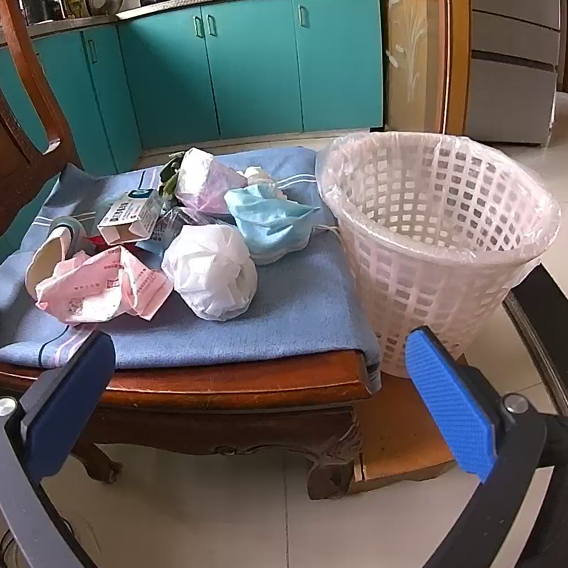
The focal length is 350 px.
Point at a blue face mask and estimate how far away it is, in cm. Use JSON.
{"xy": [267, 219], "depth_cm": 31.6}
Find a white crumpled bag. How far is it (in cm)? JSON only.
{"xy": [212, 278], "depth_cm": 25.5}
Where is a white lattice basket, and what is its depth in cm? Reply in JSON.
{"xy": [437, 249], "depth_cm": 25.2}
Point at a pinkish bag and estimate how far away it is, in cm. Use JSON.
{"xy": [204, 182], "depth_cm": 34.7}
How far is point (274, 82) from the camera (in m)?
1.57
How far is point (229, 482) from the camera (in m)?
0.50
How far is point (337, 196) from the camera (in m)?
0.32
